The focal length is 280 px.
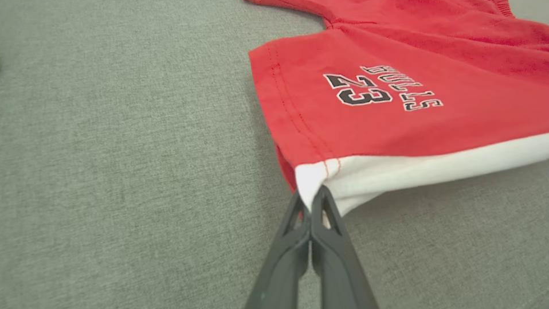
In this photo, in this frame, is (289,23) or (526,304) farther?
(289,23)

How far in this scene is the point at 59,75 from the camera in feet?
0.619

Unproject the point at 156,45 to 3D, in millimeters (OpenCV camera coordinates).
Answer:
(-83, -78, 211)

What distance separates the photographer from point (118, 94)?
180mm

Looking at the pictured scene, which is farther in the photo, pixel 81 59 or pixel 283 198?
pixel 81 59

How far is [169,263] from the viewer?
0.129m

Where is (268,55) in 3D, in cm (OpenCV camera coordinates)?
(-0.3, -6.1, 17.7)

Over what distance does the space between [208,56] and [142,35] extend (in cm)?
5.6

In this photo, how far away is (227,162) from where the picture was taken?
0.157 m

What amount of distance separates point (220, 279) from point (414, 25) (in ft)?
0.815

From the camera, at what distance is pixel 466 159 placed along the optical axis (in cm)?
12.2

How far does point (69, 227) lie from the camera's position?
135mm

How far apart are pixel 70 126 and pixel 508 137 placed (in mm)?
235

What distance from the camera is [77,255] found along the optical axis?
0.129 meters

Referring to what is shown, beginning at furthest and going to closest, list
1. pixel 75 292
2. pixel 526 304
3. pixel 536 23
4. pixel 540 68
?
pixel 536 23, pixel 540 68, pixel 526 304, pixel 75 292

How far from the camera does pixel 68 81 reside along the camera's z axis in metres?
0.185

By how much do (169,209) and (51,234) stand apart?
0.051 m
